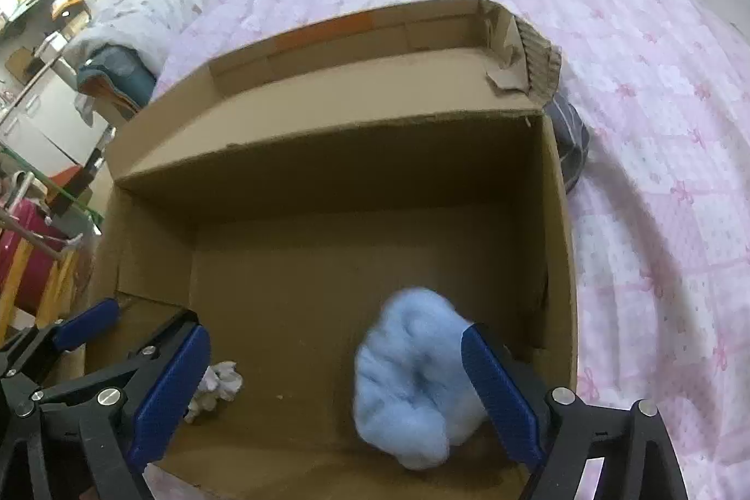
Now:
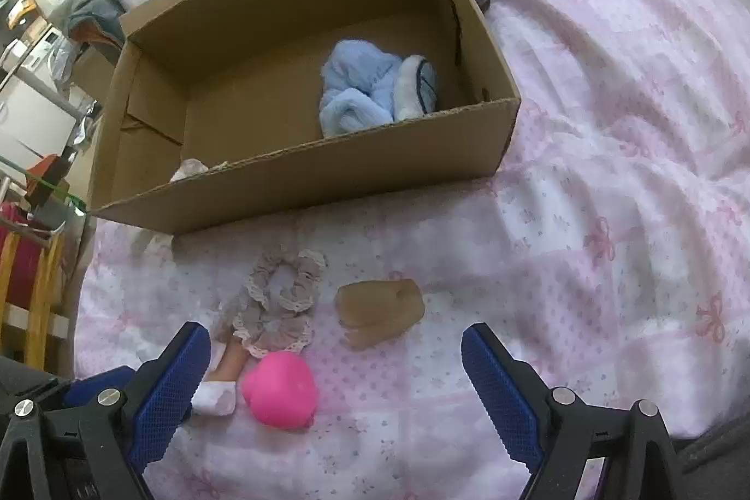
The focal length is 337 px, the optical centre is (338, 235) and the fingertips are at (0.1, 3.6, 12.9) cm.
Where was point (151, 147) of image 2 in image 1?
[146, 324]
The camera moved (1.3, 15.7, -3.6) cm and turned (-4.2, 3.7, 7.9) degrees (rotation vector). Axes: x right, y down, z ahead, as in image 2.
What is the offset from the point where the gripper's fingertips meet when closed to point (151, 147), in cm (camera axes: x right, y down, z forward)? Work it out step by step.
In image 1: (146, 324)
Lens distortion: too large to triangulate
Estimated depth ≈ 26.8 cm
Right of the camera ≈ -17.2 cm
Down from the camera ≈ -8.0 cm
Offset = (right, down, depth) − fingertips = (-17.2, -8.0, 26.8) − (0.1, 3.6, 12.9) = (-17.3, -11.6, 13.9) cm
Would the fingertips close on that exact spot? no
